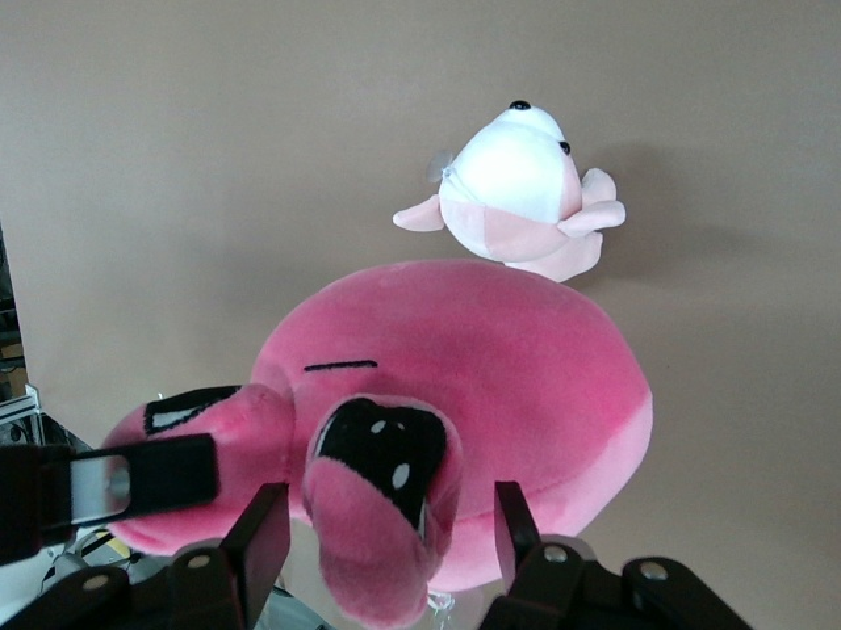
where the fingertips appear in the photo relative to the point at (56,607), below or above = above
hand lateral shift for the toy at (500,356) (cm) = right 3.8
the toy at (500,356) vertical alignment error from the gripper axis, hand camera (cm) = up 4.4
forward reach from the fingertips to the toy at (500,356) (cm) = 1.9
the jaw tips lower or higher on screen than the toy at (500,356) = lower
